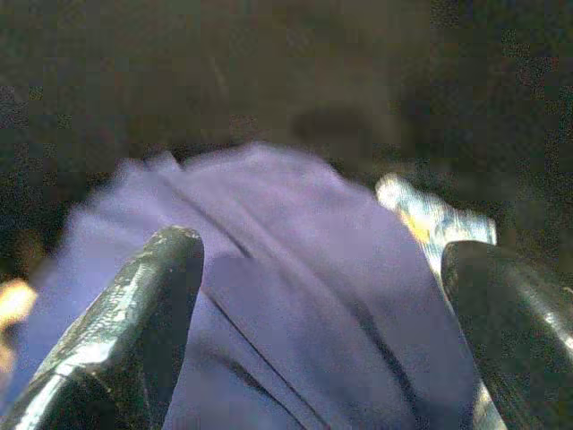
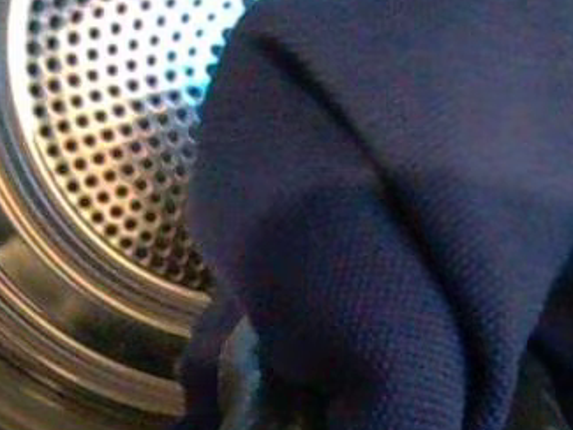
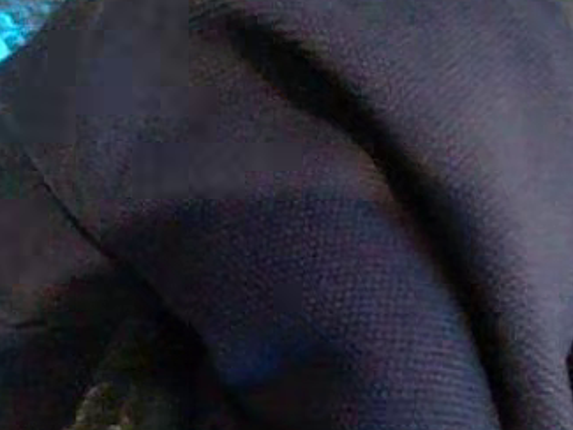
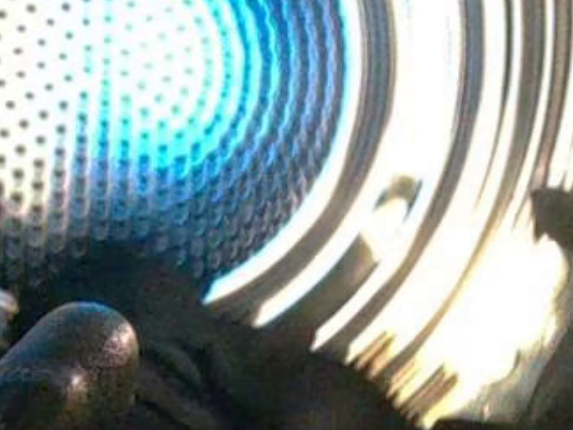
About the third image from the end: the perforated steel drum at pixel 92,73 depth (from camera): 49.6 cm
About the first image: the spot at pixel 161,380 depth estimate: 7.1 cm
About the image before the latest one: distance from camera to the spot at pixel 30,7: 46.4 cm
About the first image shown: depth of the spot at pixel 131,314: 6.3 cm
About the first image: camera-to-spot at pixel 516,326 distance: 7.3 cm
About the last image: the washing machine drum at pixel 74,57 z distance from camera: 48.4 cm
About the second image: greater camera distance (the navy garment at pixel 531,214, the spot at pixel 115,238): the spot at pixel 115,238
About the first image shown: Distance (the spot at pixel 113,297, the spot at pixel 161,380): 1.9 cm
